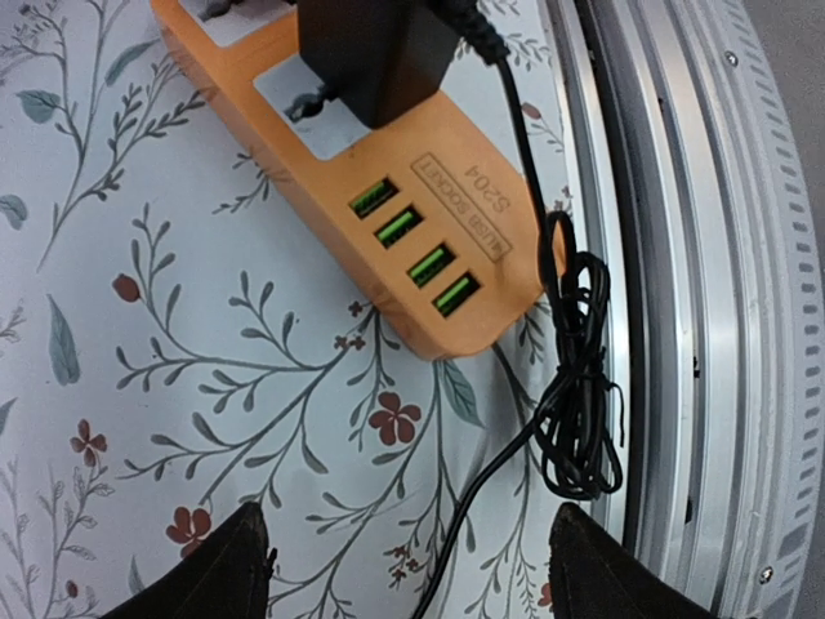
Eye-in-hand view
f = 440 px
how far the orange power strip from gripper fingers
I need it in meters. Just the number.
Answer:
0.08
